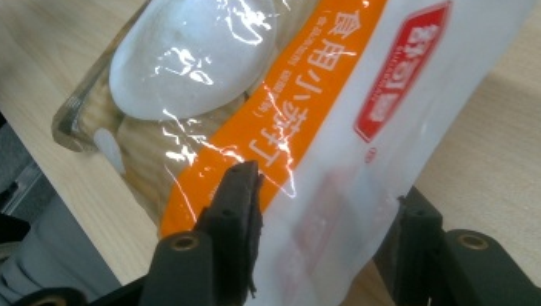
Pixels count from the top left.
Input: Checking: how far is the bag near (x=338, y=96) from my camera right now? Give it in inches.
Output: Close to 4.9 inches.
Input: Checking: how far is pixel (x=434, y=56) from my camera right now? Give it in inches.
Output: Close to 4.4 inches.
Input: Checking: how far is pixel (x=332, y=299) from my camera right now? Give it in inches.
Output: Close to 4.5 inches.
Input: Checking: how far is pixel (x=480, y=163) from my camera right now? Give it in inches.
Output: Close to 4.7 inches.
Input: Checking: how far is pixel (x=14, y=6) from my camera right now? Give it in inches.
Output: Close to 12.2 inches.
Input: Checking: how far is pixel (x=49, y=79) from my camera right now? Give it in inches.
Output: Close to 9.8 inches.
